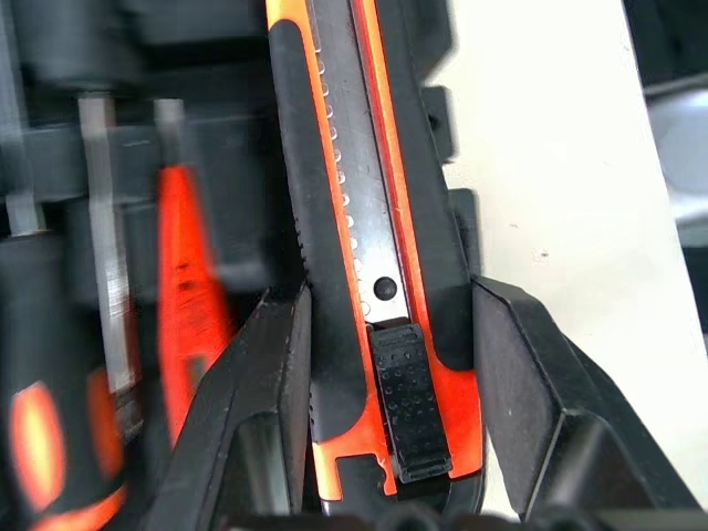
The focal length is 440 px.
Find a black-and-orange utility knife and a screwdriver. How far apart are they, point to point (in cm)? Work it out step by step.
Black-and-orange utility knife: pixel (399, 436), depth ≈ 9.4 cm
Screwdriver: pixel (195, 331), depth ≈ 10.8 cm
Gap in the image plane ≈ 5.3 cm
Depth gap = 10.8 - 9.4 = 1.4 cm
Straight-line distance = sqrt(gap in the image plane^2 + depth gap^2) = sqrt(5.3^2 + 1.4^2) = 5.5 cm
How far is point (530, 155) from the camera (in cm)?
12.4
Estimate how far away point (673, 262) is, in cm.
13.0
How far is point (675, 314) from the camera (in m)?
0.130
